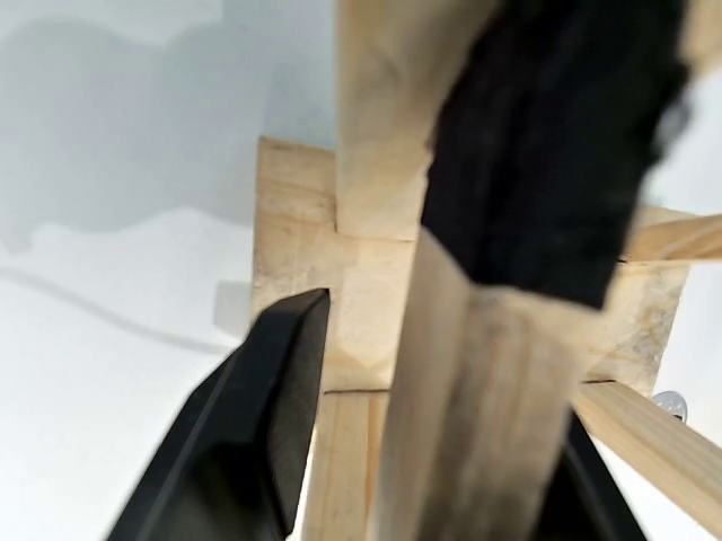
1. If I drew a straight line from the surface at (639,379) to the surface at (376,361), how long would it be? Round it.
About 7 in.
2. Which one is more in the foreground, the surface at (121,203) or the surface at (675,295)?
The surface at (121,203).
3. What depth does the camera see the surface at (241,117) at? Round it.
About 5 in.
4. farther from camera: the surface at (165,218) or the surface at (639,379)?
The surface at (639,379).
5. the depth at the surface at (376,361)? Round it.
About 7 in.
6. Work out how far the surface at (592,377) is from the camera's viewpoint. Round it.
About 8 in.
